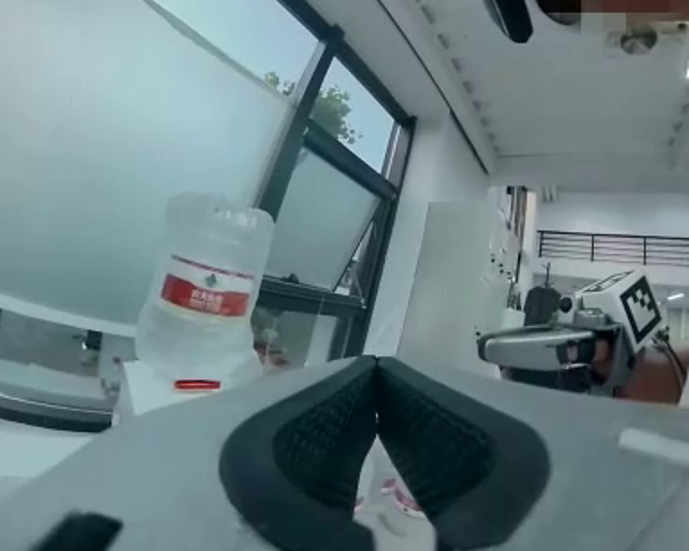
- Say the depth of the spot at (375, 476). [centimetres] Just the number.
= 120.0
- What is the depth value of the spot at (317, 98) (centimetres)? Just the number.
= 131.3
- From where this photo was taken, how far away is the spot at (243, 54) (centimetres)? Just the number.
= 96.8
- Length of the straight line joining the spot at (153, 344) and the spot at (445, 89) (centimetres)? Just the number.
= 209.8
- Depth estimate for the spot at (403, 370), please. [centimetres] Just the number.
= 10.3
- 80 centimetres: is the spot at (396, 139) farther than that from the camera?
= yes
